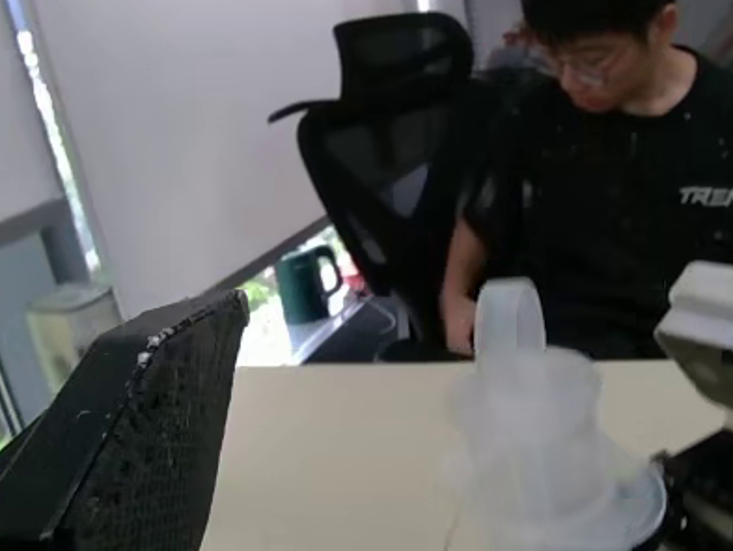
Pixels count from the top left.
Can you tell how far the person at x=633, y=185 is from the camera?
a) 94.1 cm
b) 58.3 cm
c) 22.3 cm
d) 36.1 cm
a
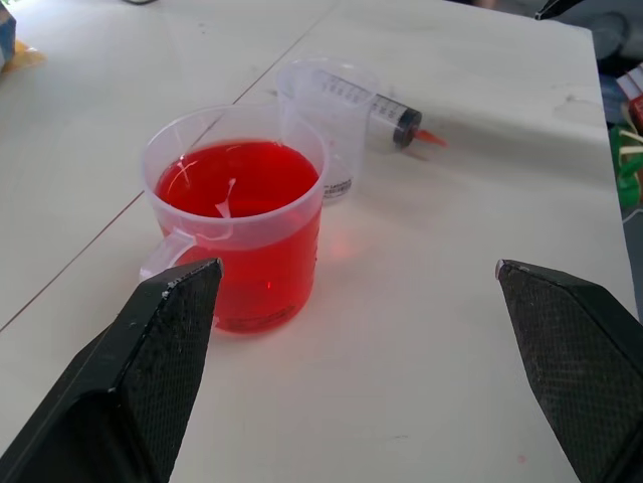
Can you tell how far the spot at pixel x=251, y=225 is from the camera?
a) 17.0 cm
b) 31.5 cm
a
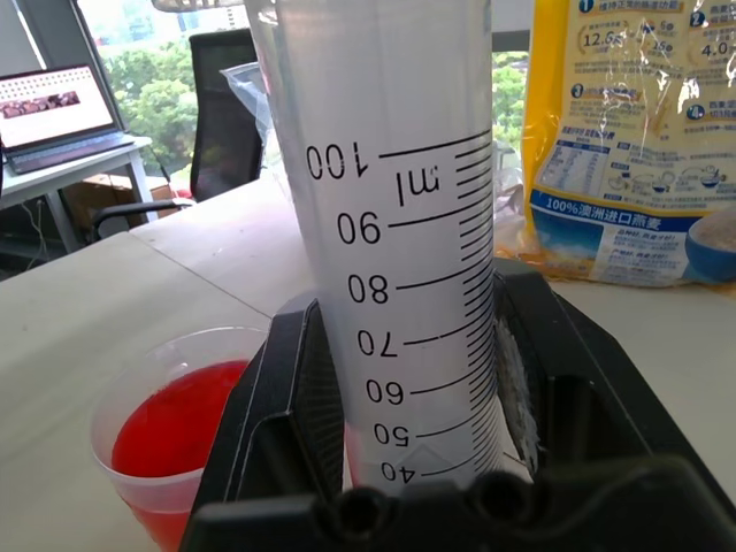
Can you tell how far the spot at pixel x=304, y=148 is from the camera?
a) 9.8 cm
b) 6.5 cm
b
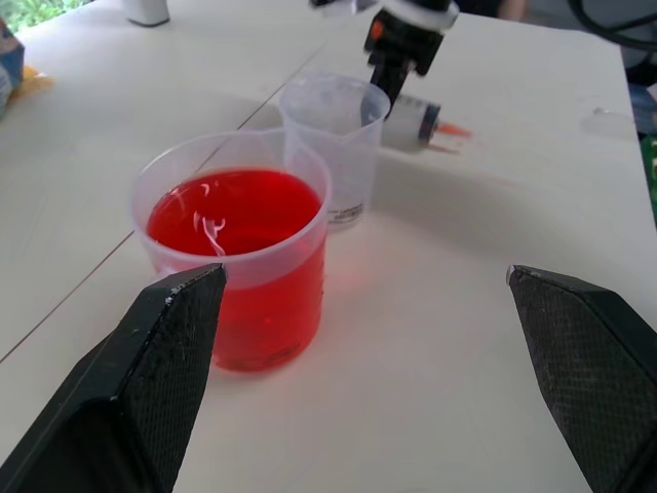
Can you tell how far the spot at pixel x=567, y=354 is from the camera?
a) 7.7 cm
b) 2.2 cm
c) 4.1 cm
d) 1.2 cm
a
